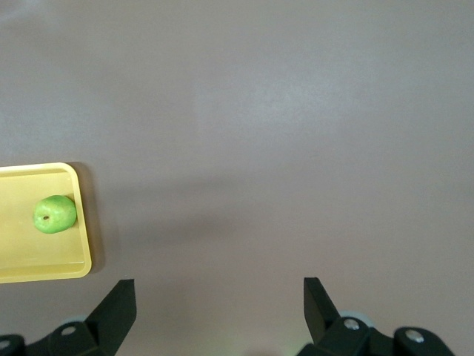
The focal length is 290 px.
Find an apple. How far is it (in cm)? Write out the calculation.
Position in the image: (55, 213)
Endpoints: (52, 196), (57, 232)
Size in pixels = sqrt((57 - 52)^2 + (232 - 196)^2) = 36 px
True size ≈ 7.6 cm
Depth = focal length * true size / size in pixels = 290 * 7.6 / 36 = 61.2 cm
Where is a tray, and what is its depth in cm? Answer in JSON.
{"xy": [37, 259], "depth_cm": 67.2}
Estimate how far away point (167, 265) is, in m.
0.67
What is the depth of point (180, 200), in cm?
64.6
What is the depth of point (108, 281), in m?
0.68
